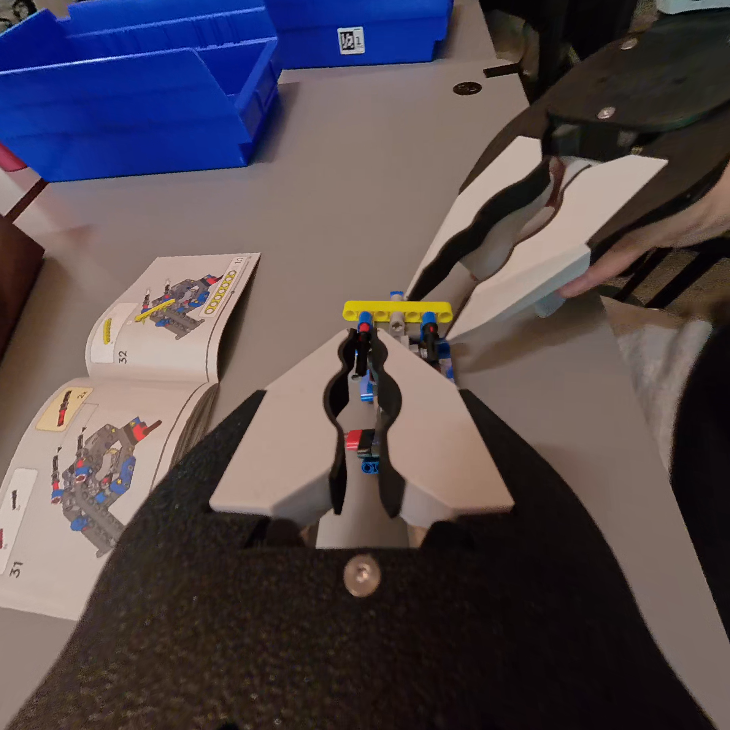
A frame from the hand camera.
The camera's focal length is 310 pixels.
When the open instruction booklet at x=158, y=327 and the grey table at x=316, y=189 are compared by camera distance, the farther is the grey table.
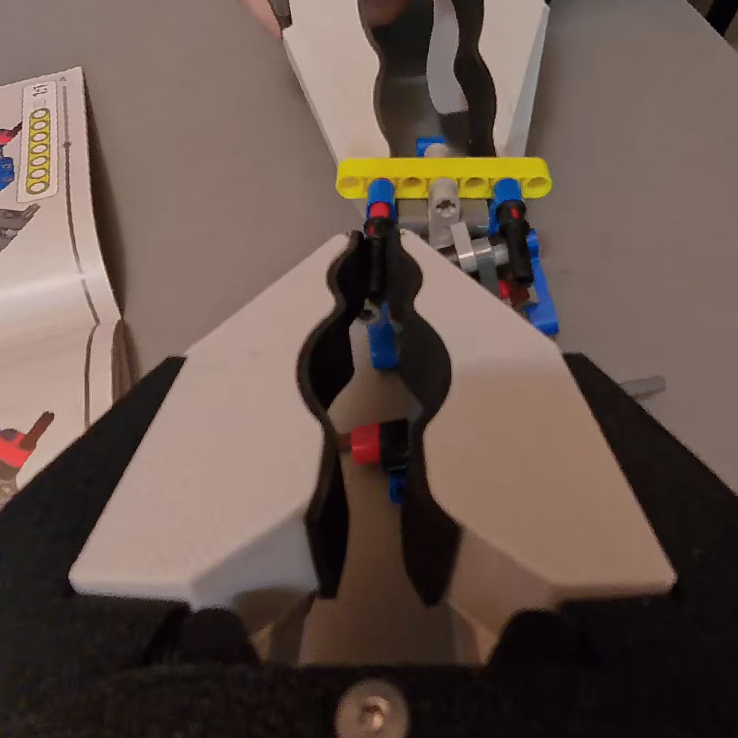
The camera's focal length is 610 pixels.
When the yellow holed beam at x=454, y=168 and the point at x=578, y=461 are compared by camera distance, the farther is the yellow holed beam at x=454, y=168.
